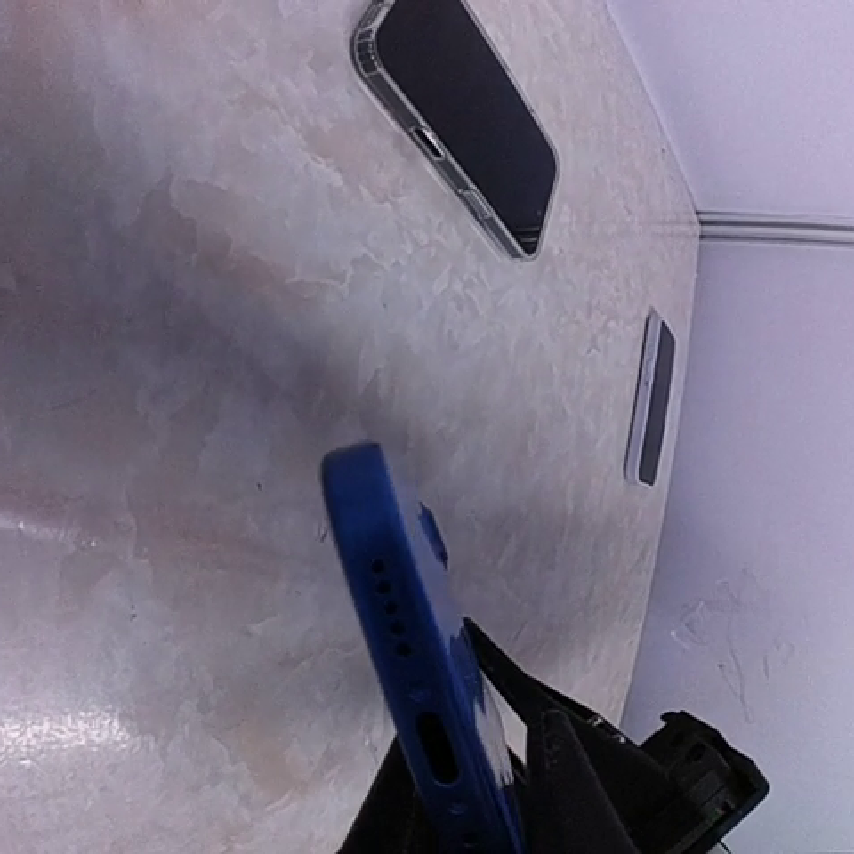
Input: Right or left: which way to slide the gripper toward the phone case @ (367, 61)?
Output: Left.
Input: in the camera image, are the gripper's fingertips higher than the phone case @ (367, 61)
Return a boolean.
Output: False.
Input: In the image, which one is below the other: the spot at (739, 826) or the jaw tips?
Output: The spot at (739, 826).
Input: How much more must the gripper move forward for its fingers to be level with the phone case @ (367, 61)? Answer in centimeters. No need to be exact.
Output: Approx. 17 centimeters.
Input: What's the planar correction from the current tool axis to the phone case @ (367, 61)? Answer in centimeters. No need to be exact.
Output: 4 centimeters to the left, then 12 centimeters up.
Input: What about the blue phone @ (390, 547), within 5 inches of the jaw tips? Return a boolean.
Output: True
